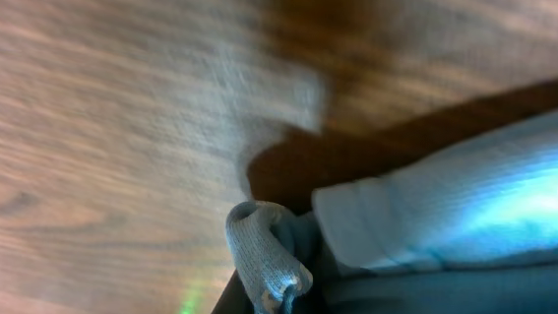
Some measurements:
The picture puts the point at (38, 242) at a depth of 13.4 cm.
Measured from the camera, the point at (133, 187) is 9.8 cm away.
Looking at the point at (126, 307) and the point at (335, 303), the camera sits closer to the point at (335, 303).
Of the point at (49, 289) and the point at (433, 207), the more distant from the viewpoint is the point at (49, 289).
